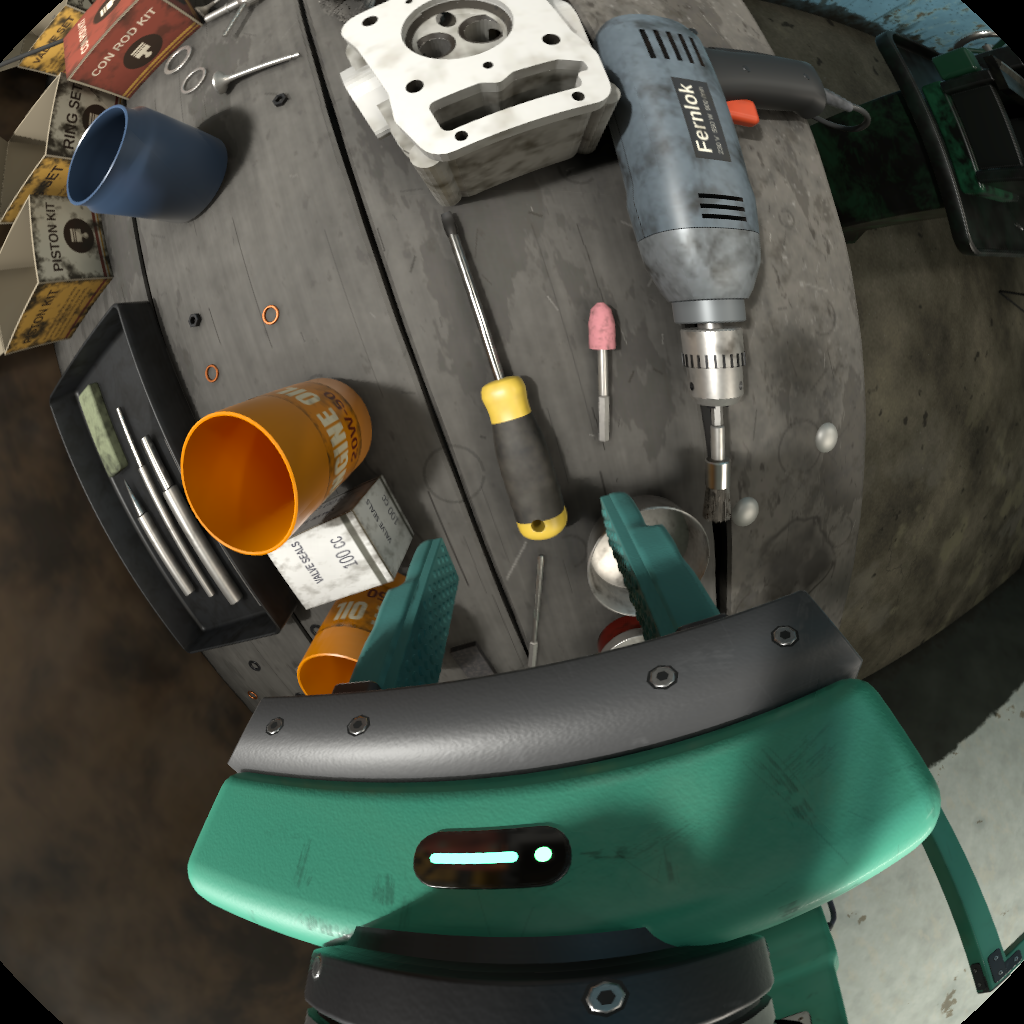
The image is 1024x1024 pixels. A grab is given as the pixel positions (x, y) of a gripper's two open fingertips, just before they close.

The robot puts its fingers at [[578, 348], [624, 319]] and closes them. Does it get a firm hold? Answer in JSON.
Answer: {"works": true}

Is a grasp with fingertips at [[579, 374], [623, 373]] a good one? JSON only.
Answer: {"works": true}

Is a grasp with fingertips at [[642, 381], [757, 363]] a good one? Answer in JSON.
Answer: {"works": true}

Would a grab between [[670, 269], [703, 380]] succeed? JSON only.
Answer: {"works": false, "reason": "finger_hits_object"}

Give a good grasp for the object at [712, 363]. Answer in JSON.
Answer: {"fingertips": [[647, 318], [741, 406]]}

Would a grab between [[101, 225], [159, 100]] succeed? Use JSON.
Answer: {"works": true}

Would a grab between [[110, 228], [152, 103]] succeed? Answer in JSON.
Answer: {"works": true}

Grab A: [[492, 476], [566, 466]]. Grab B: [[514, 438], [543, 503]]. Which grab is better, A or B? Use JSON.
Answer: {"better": "A", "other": "too_narrow"}

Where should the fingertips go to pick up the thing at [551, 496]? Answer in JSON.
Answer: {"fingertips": [[483, 434], [547, 411]]}

